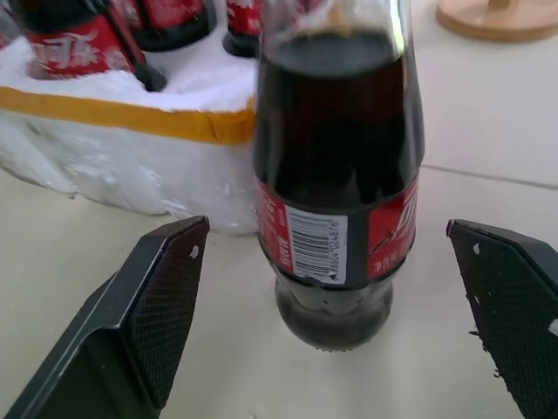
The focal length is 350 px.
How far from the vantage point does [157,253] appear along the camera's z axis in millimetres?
72

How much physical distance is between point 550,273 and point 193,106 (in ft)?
0.400

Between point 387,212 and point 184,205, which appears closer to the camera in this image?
point 387,212

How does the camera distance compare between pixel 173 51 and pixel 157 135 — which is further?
pixel 173 51

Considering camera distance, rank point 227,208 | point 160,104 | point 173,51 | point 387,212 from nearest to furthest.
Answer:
1. point 387,212
2. point 160,104
3. point 227,208
4. point 173,51

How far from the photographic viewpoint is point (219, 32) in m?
0.231

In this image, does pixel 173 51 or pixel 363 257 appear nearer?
pixel 363 257

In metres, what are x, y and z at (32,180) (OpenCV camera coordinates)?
(-0.179, -0.021, 0.252)

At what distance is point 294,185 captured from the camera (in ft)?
0.308

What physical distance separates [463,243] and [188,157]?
113 mm

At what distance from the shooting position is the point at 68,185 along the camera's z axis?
244 millimetres

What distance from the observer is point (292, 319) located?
174mm

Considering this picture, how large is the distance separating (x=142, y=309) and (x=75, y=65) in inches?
6.43

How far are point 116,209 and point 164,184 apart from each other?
8.8 cm

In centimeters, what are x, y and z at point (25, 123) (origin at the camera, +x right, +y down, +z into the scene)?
(-13.4, -4.6, 18.3)

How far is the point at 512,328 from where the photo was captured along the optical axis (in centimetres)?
7.2

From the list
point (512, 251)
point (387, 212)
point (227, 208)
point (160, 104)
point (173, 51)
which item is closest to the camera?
point (512, 251)

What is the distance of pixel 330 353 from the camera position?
173 mm

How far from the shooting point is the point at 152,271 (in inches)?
2.62

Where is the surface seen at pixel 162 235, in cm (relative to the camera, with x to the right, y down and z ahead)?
(-2.6, 0.6, 8.0)

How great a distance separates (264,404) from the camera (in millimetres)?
161

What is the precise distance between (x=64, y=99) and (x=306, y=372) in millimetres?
174
